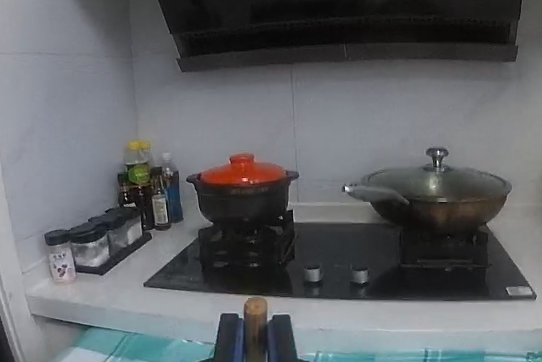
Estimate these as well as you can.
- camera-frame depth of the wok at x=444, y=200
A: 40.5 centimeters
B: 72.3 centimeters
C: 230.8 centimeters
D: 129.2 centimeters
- B: 72.3 centimeters
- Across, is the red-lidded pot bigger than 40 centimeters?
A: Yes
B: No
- B: No
